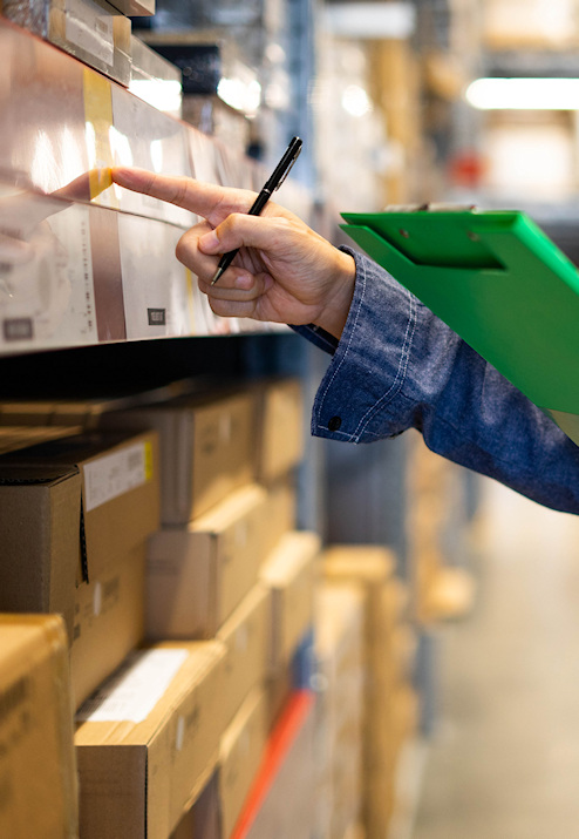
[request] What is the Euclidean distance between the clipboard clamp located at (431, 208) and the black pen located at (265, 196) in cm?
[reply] around 12.4 cm
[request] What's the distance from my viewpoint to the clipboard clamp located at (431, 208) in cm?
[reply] around 91.3 cm
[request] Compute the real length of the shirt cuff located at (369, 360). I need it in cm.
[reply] around 13.3 cm
